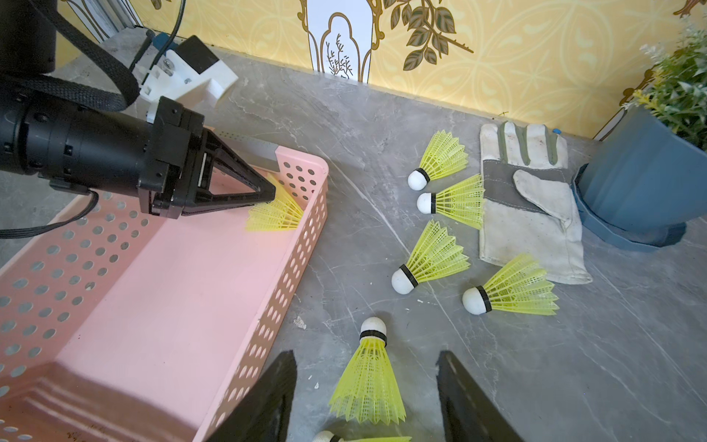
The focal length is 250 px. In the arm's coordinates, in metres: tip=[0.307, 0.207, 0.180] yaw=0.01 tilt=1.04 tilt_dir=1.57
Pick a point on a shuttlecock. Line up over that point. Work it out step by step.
Shuttlecock: pixel (369, 382)
Spot straight below the gripper: (358, 383)
Offset right in the picture ≈ 0.009 m
Offset up in the picture ≈ 0.001 m
Picture right, in the arm's axes = (cos(yaw), sin(yaw)) = (cos(0.01), sin(0.01)) = (1.000, 0.010)
Picture up, in the arm's axes = (-sin(yaw), cos(yaw)) = (-0.010, 1.000)
Move = offset right · picture right + offset up · picture up = 0.009 · (1.000, 0.010) + 0.001 · (-0.010, 1.000) = (0.009, 0.001) m
New position = tip + move = (0.307, 0.207) + (0.009, 0.001) = (0.316, 0.208) m
Length of the move = √(0.009² + 0.001²) = 0.009 m
Lined up before moving (within 0.02 m)? 0.009 < 0.02, so yes
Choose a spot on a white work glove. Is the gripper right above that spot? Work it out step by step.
White work glove: pixel (531, 214)
Spot straight below the gripper: (358, 383)
Offset right in the picture ≈ 0.235 m
Offset up in the picture ≈ 0.190 m
Picture right, in the arm's axes = (cos(yaw), sin(yaw)) = (cos(0.01), sin(0.01)) = (1.000, 0.010)
Picture up, in the arm's axes = (-sin(yaw), cos(yaw)) = (-0.010, 1.000)
Move = offset right · picture right + offset up · picture up = 0.235 · (1.000, 0.010) + 0.190 · (-0.010, 1.000) = (0.233, 0.192) m
New position = tip + move = (0.307, 0.207) + (0.233, 0.192) = (0.540, 0.399) m
Length of the move = √(0.233² + 0.192²) = 0.302 m
Lined up (within 0.02 m)? 0.302 ≥ 0.02, so no
